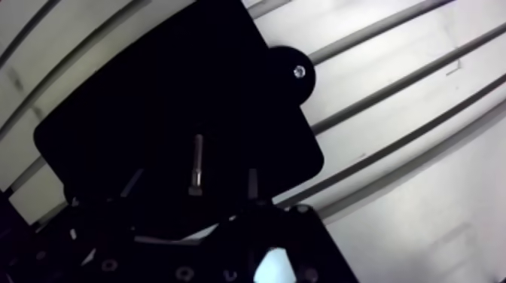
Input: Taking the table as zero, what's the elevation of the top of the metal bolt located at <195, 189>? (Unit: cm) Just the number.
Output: 2.2
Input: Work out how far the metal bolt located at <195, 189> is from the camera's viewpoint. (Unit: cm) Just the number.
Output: 21.3
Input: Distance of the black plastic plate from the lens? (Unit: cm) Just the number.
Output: 19.6
